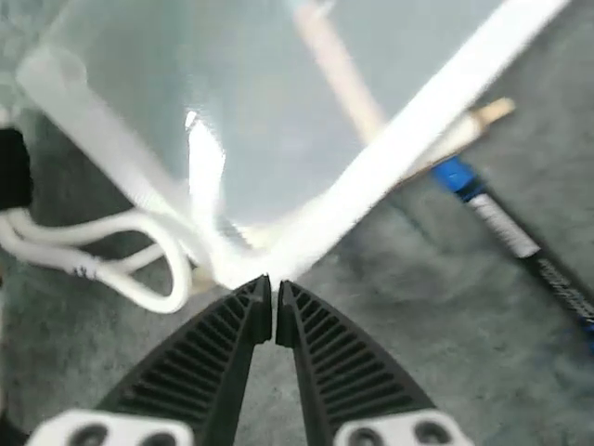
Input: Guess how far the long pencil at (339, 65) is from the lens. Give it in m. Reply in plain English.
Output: The long pencil at (339, 65) has a depth from the camera of 0.16 metres.
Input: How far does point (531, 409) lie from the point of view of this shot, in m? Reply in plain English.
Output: Point (531, 409) has a depth from the camera of 0.16 metres.
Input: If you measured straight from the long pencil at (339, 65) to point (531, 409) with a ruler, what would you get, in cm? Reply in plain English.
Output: A string stretched from the long pencil at (339, 65) to point (531, 409) would measure 15 centimetres.
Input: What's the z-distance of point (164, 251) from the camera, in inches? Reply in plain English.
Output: The camera sees point (164, 251) at a depth of 6 inches.
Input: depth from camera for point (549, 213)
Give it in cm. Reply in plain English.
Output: The camera is separated from point (549, 213) by 16 centimetres.
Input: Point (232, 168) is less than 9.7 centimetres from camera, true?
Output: no
